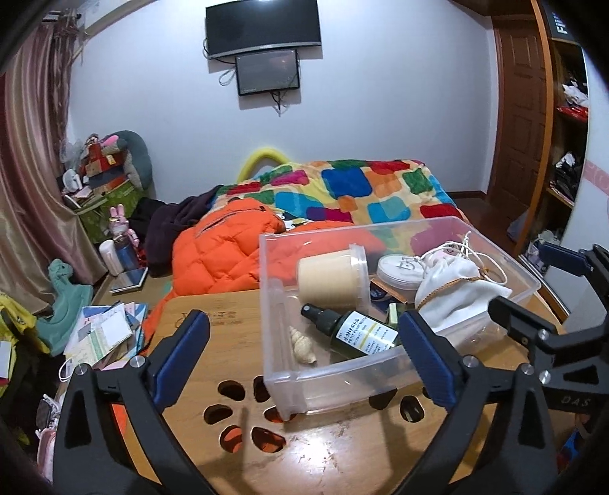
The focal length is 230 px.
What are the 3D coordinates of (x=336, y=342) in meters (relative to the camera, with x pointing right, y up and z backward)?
(0.025, -0.076, -0.173)

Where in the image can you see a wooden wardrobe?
(560, 133)

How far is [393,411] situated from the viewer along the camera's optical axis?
0.465 ft

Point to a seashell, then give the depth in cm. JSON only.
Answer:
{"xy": [303, 345], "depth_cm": 19.1}

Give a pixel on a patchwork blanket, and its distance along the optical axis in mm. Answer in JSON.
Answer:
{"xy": [365, 190], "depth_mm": 756}

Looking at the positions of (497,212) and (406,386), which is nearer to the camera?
(406,386)

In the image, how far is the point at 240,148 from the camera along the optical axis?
1501 millimetres

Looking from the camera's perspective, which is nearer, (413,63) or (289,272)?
(289,272)

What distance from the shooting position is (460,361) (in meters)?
0.06

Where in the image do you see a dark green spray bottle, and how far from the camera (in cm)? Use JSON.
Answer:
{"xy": [354, 331], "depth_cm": 16.8}

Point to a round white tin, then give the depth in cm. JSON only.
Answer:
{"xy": [400, 272], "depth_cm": 23.2}

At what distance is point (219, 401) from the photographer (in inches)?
6.18

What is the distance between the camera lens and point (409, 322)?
97 mm

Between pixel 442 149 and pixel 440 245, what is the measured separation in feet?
6.30

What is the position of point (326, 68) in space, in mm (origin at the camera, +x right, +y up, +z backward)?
(148, 1202, -1245)

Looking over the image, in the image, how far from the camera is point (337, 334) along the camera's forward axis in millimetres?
172

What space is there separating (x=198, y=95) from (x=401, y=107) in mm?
1470

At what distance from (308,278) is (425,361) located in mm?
146

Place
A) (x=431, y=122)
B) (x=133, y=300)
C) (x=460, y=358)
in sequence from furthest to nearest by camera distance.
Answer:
(x=431, y=122)
(x=133, y=300)
(x=460, y=358)

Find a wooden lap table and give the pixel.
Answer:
(236, 461)

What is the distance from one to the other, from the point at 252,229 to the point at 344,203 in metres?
0.45

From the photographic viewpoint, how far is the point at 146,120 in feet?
4.01

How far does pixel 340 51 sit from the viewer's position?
3.859ft
